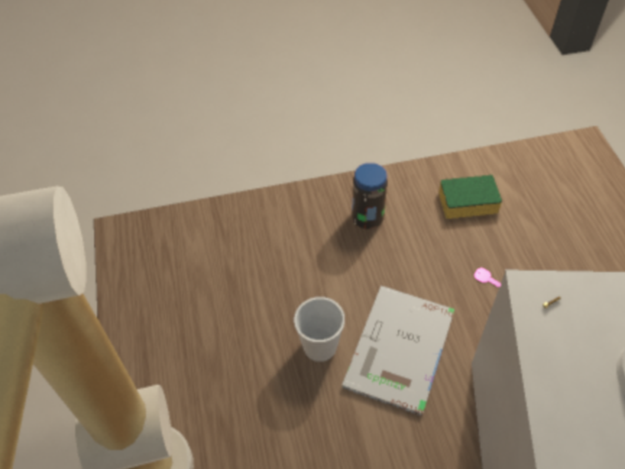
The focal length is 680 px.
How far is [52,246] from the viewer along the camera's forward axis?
1.843 feet

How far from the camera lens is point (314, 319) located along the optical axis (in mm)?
1201

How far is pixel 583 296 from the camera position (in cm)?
91.9

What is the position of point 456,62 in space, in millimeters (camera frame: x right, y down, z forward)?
(573, -682, 2645)

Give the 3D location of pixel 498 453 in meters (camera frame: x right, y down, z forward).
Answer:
(0.268, 0.313, 0.981)

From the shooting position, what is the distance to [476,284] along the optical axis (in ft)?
4.209

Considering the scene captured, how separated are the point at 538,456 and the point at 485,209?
0.649 metres

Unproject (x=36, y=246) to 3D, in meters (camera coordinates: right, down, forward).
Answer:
(-0.216, 0.009, 0.560)

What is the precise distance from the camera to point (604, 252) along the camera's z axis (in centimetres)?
131.7

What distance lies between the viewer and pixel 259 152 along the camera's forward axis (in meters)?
2.385

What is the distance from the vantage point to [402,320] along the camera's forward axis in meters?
1.230

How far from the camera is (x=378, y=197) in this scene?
4.198 ft

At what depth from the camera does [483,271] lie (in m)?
1.295
